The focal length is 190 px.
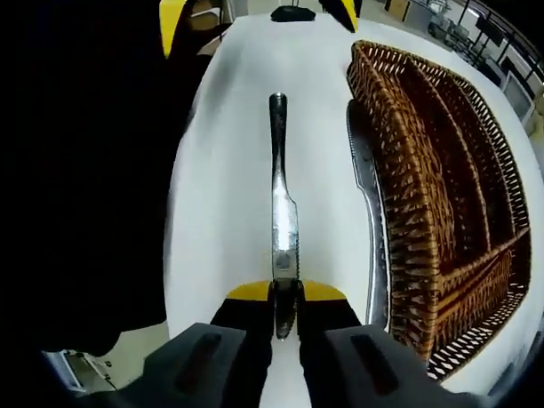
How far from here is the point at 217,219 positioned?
0.152 m

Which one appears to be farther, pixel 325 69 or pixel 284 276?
pixel 325 69

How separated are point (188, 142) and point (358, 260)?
0.196 m

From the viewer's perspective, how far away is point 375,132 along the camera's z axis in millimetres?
141

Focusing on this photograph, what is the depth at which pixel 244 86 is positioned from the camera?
0.636 feet

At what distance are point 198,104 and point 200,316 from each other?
0.745 ft

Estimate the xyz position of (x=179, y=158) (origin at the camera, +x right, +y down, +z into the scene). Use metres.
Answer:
(-0.097, -0.046, 0.174)

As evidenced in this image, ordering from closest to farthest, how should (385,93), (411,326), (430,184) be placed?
(411,326), (385,93), (430,184)

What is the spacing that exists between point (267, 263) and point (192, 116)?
0.586 feet

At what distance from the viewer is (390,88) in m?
0.171

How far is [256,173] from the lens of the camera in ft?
0.522

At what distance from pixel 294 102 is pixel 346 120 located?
5.8 cm

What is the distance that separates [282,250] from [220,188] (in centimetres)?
7.5

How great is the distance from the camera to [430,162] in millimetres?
138

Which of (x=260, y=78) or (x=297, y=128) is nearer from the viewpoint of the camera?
(x=297, y=128)

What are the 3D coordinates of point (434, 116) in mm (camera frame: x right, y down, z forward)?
(175, -95, 129)

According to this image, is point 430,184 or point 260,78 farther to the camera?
point 260,78

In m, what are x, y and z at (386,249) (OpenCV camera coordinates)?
(0.091, 0.037, 0.128)

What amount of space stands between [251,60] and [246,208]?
0.218 meters

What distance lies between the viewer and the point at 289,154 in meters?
0.161

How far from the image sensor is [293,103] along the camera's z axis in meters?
0.178

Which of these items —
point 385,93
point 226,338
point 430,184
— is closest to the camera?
point 226,338

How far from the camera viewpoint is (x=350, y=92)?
17.8 cm
